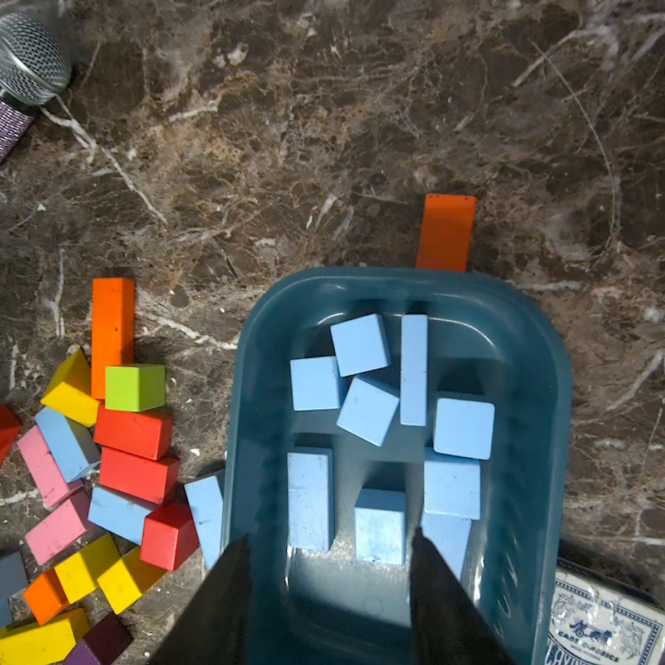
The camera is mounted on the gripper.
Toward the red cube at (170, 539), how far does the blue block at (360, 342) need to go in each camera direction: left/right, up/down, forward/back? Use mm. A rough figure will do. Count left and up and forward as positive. (130, -130, 39)
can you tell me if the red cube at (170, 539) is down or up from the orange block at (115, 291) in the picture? down
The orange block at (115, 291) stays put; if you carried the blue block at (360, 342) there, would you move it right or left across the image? left
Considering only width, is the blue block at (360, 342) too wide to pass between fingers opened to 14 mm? yes
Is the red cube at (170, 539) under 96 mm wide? yes
